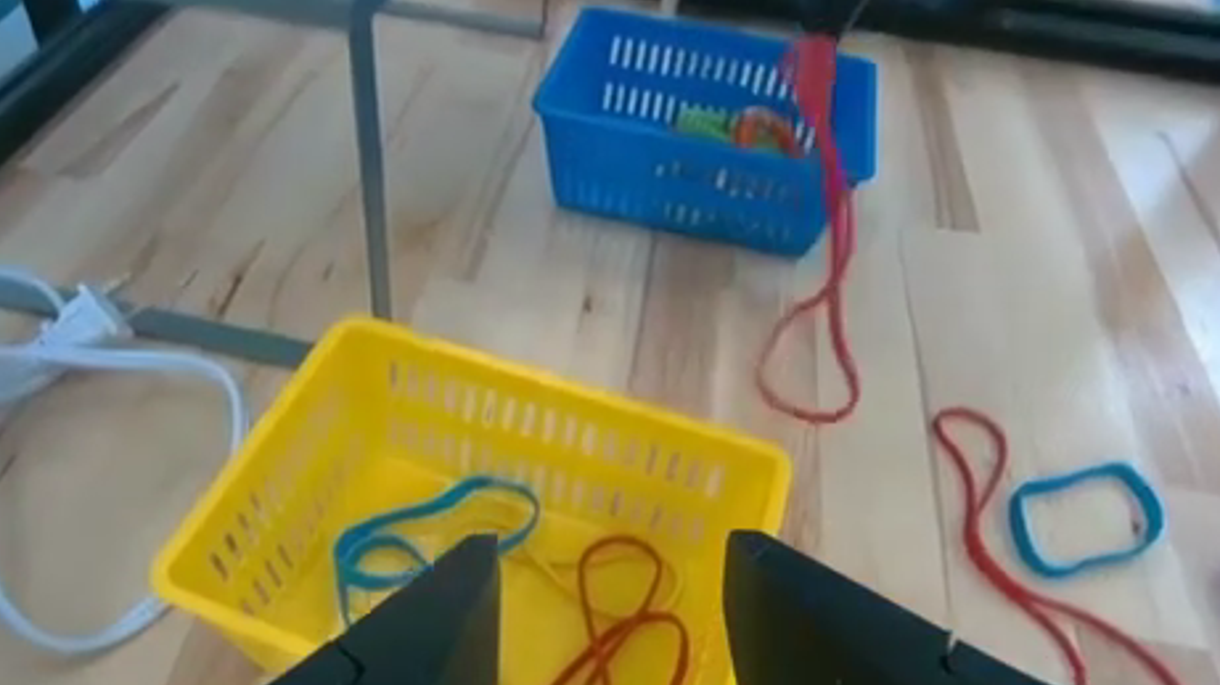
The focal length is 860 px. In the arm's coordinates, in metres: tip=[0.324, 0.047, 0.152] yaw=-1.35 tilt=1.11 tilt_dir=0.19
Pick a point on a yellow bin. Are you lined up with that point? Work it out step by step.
Yellow bin: at (408, 413)
Going straight down, the gripper lands: below the picture
Gap right in the picture ~ -0.051 m
Gap up in the picture ~ 0.147 m
Picture right, in the arm's axes = (cos(yaw), sin(yaw)) = (cos(-1.35), sin(-1.35)) = (0.219, -0.976)
Picture up, in the arm's axes = (-sin(yaw), cos(yaw)) = (0.976, 0.219)
Move = gap right * picture right + gap up * picture up = -0.051 * (0.219, -0.976) + 0.147 * (0.976, 0.219) = (0.132, 0.082) m
Goal = tip + move = (0.324, 0.047) + (0.132, 0.082) = (0.456, 0.129) m
Distance to move = sqrt(0.132**2 + 0.082**2) = 0.155 m
Lined up (within 0.02 m)? 0.155 >= 0.02, so no
